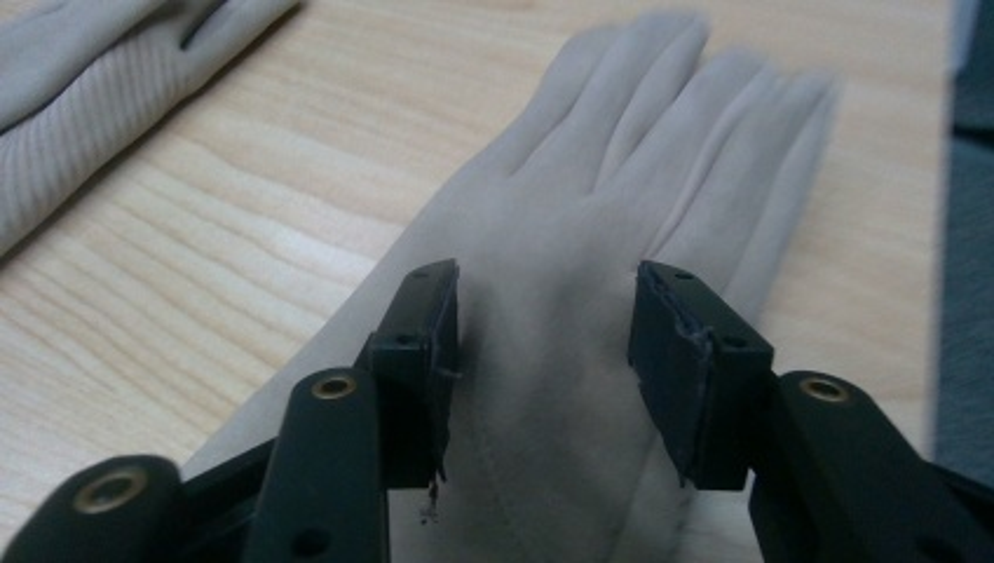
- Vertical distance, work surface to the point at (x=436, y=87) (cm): 0.0
